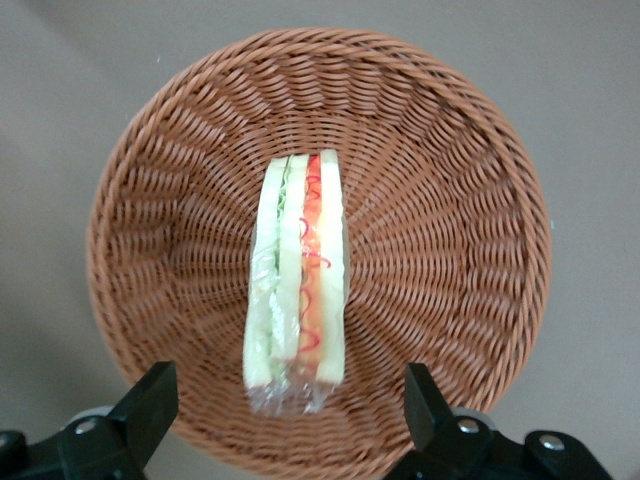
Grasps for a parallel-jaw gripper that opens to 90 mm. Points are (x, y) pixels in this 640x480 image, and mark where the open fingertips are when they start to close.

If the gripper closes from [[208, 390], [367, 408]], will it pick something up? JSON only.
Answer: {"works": false, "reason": "slips"}

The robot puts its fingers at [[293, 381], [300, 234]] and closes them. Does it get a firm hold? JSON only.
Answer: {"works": false, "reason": "finger_hits_object"}

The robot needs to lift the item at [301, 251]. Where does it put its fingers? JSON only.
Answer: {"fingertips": [[232, 291], [362, 283]]}

